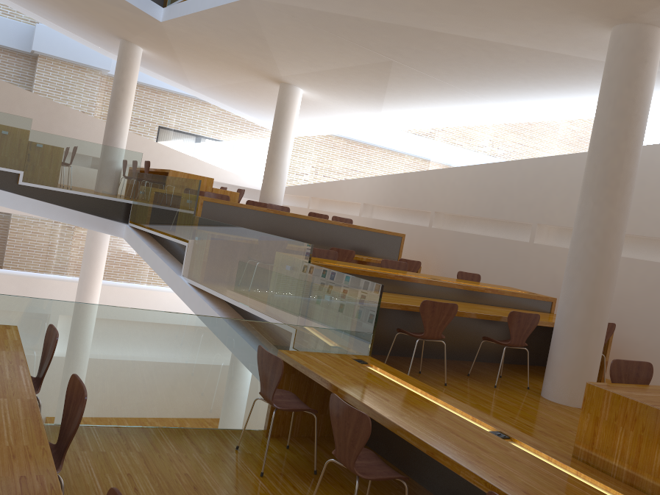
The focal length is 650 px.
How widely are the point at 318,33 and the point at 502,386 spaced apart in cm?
487

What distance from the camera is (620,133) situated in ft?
17.7

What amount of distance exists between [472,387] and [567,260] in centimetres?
138

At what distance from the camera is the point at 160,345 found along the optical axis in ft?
14.0

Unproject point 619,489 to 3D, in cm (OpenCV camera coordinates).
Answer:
(128, 107, 286)

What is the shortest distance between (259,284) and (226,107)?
1002 cm

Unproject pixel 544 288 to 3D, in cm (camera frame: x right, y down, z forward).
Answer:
(272, 52, 823)

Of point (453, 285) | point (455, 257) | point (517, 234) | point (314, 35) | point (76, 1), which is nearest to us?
point (453, 285)

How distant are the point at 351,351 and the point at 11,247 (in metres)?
11.3

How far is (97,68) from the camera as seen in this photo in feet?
46.6

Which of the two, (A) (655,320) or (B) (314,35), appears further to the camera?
(B) (314,35)

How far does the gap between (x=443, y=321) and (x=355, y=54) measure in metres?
4.60

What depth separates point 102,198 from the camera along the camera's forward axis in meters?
10.1

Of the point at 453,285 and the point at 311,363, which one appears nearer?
the point at 311,363

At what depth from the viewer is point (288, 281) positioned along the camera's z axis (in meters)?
6.04

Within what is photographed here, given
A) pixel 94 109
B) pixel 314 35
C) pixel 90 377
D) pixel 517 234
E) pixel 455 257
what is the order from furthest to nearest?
pixel 94 109 > pixel 455 257 > pixel 517 234 > pixel 314 35 > pixel 90 377

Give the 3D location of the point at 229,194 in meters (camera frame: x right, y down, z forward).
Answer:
(-1.72, -0.91, 11.21)

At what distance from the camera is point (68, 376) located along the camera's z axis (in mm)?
4060

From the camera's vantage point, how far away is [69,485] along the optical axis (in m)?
3.31

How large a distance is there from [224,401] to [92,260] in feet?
29.5

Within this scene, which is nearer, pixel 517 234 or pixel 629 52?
pixel 629 52

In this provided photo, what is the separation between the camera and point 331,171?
45.5ft

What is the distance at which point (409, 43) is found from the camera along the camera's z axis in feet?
25.1
